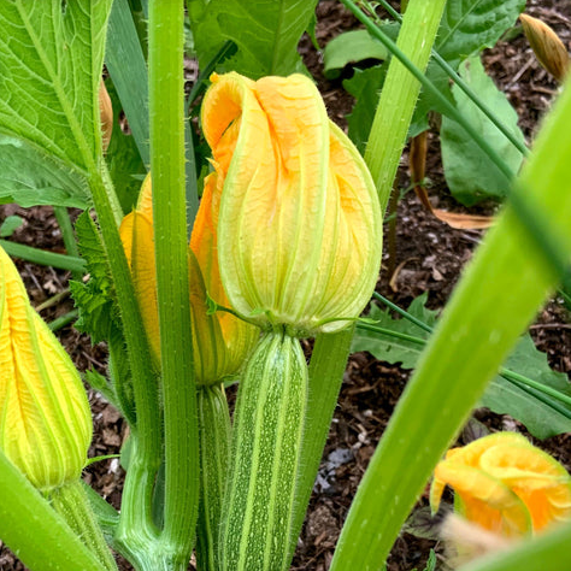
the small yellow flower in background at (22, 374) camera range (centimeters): 44.3
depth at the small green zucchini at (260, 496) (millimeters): 464
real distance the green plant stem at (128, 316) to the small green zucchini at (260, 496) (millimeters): 94
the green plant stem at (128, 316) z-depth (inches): 19.8
